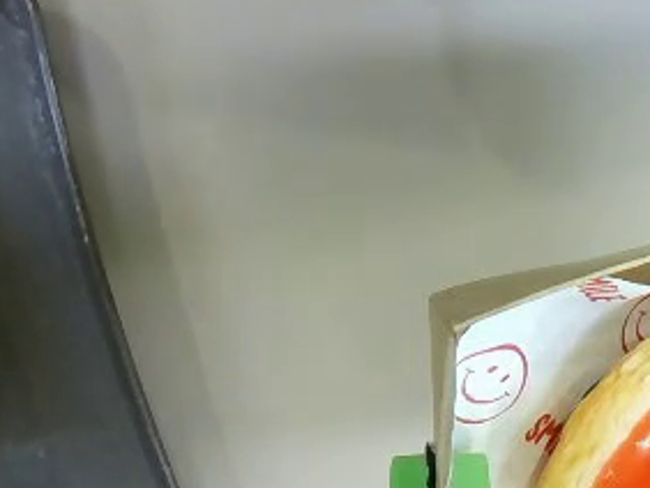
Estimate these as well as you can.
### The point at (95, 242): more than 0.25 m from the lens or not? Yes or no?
Yes

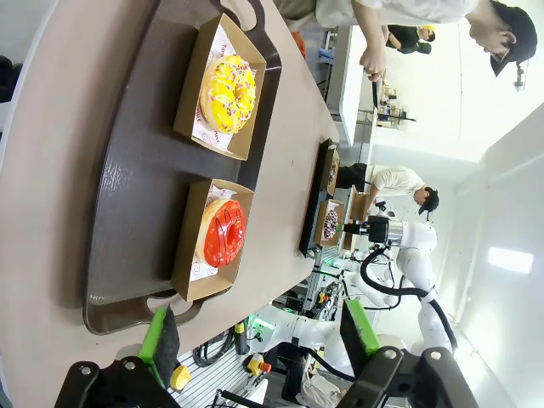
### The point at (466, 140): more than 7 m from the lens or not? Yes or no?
No

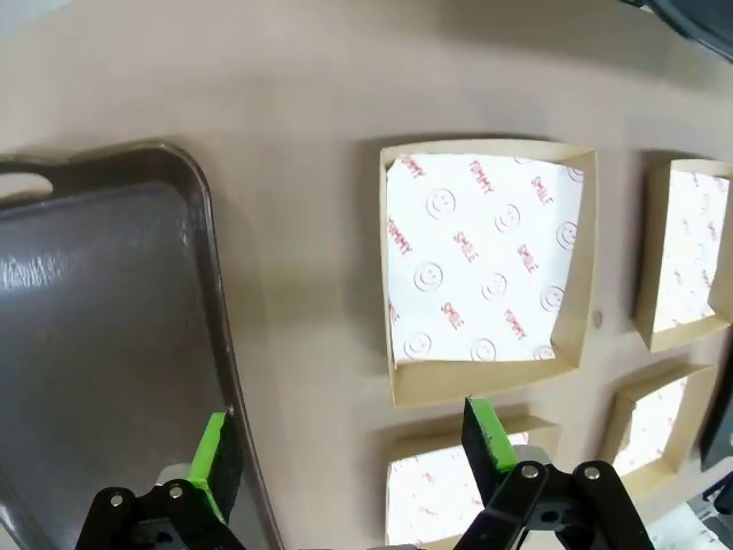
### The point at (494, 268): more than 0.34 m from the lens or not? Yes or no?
No

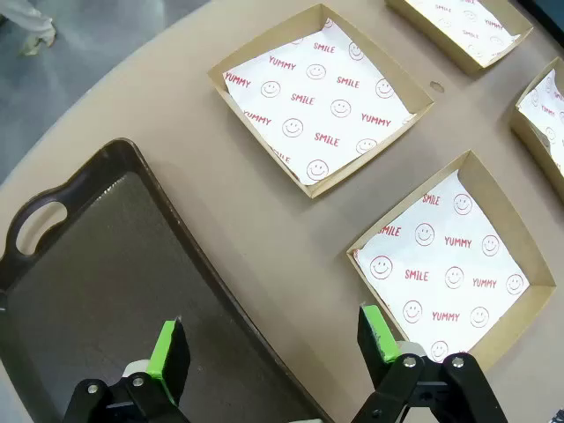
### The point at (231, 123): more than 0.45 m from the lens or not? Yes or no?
No

